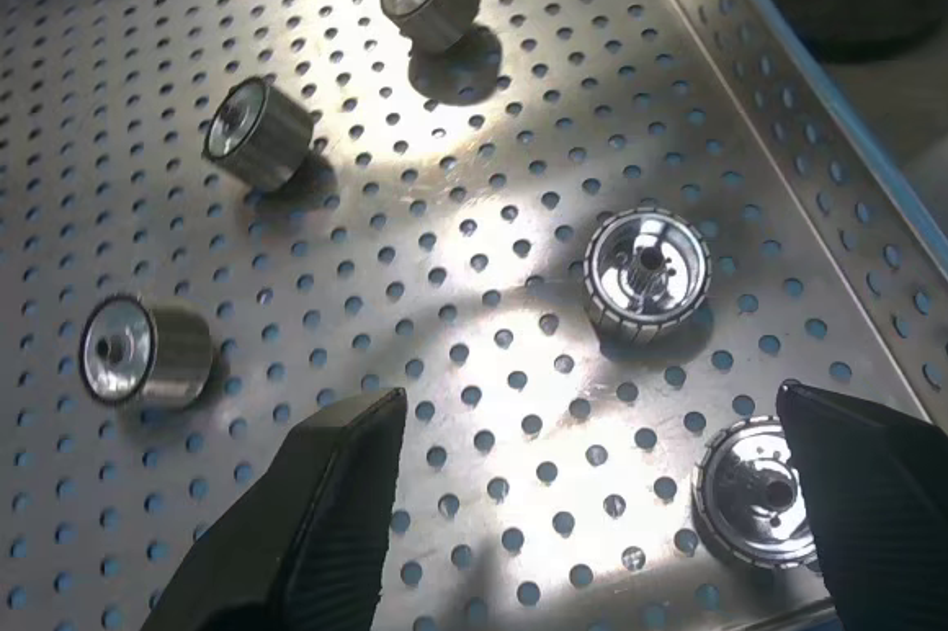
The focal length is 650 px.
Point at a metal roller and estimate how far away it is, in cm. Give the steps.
Position in the image: (147, 355)
Edges: (80, 347), (212, 354)
Size in the image = √((212 - 80)² + (354 - 347)²) = 132 px
Real size ≈ 4.1 cm
Distance = focal length · real size / size in the image = 650 · 4.1 / 132 = 20.2 cm
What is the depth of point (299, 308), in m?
0.217
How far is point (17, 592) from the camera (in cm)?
19.6
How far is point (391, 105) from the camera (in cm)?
24.7
